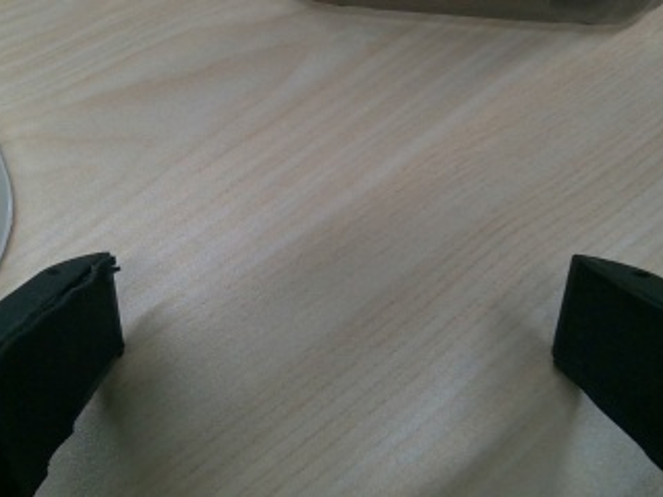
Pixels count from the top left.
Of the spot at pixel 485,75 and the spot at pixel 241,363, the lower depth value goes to the spot at pixel 241,363.
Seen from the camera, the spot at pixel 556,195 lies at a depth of 4.6 inches.
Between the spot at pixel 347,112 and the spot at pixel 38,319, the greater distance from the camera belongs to the spot at pixel 347,112.
